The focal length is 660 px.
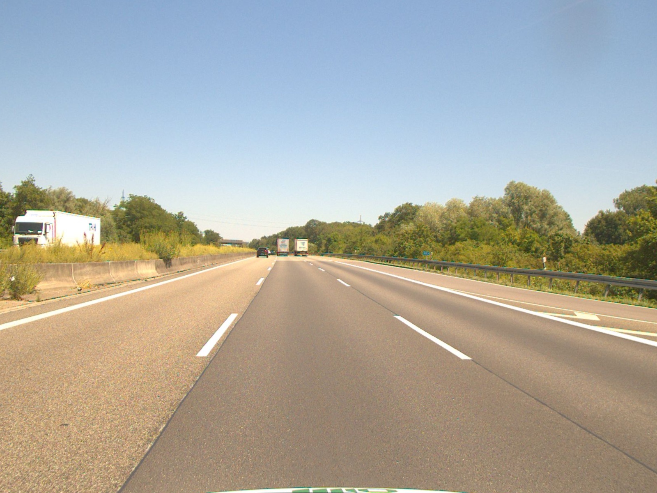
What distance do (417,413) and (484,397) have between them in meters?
1.05

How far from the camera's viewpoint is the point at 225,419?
591 centimetres

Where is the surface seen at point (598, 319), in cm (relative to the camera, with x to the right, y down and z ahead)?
(622, 161, 1546)

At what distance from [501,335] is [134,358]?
6.55m

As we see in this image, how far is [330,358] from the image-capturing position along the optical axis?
9.13 meters

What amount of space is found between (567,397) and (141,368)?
4.94m

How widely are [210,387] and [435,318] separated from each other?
841cm

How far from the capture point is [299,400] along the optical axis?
262 inches

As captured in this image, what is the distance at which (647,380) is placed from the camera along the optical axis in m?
8.11

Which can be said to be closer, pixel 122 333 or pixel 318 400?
pixel 318 400

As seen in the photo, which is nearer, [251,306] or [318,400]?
[318,400]

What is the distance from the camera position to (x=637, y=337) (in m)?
12.5

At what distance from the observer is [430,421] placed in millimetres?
6003

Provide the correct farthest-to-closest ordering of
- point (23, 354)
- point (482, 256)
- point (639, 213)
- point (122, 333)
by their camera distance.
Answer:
point (482, 256), point (639, 213), point (122, 333), point (23, 354)

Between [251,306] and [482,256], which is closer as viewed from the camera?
[251,306]

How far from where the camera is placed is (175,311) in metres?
15.4

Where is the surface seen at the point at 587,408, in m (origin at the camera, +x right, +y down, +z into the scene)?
(2.50, 1.50, 6.50)

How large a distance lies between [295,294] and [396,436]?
16.3m

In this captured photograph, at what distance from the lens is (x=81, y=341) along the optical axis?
33.9 feet

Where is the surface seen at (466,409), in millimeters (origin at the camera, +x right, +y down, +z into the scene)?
(1310, 1479, 6372)

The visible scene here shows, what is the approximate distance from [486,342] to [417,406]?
502cm

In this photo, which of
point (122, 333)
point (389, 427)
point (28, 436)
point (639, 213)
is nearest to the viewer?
point (28, 436)

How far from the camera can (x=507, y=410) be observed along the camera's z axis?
20.8 ft
